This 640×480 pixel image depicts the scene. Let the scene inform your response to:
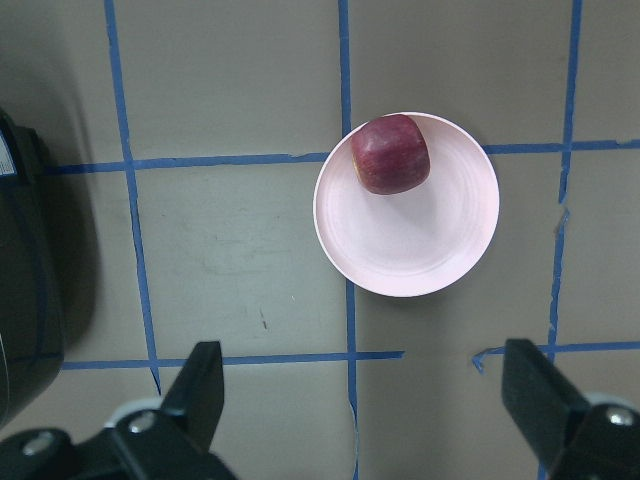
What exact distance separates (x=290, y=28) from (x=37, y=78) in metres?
0.273

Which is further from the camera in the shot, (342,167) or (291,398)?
(291,398)

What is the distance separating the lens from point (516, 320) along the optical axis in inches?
21.84

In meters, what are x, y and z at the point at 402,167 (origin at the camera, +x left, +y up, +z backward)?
(-0.069, 0.066, -0.436)

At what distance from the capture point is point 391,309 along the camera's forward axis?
0.551 meters

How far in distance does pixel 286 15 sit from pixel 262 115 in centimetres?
10.4

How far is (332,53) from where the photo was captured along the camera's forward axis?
49.0 centimetres

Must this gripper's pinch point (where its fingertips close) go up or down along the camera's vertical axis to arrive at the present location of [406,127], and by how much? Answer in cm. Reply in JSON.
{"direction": "up", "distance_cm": 14.1}

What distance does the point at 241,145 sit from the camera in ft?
1.673

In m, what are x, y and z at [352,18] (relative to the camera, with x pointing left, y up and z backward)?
(-0.025, 0.227, -0.483)

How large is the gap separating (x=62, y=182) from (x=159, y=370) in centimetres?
24.4

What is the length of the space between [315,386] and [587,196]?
38.5 centimetres

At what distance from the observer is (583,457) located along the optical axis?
0.266 feet

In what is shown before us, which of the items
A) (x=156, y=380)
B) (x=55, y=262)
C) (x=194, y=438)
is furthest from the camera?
(x=156, y=380)

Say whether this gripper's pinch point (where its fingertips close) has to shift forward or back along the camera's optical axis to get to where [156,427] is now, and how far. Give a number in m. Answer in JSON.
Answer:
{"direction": "back", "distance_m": 0.061}

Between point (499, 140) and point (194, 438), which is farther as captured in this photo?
point (499, 140)

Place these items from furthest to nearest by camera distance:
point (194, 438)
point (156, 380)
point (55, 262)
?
point (156, 380), point (55, 262), point (194, 438)

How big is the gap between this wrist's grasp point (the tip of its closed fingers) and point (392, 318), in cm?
40.3

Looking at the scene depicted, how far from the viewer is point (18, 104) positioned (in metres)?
0.498

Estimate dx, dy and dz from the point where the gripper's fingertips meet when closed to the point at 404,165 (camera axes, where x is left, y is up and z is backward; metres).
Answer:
(-0.060, 0.106, -0.276)

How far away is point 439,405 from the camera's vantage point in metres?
0.578

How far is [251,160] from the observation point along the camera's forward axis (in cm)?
51.3

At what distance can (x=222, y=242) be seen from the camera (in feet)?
1.747

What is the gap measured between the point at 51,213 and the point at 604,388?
27.02 inches

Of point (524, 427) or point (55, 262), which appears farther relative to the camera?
point (55, 262)

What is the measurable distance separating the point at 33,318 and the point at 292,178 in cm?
29.6

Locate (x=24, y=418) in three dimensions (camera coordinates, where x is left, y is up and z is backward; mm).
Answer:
(378, -224, -579)
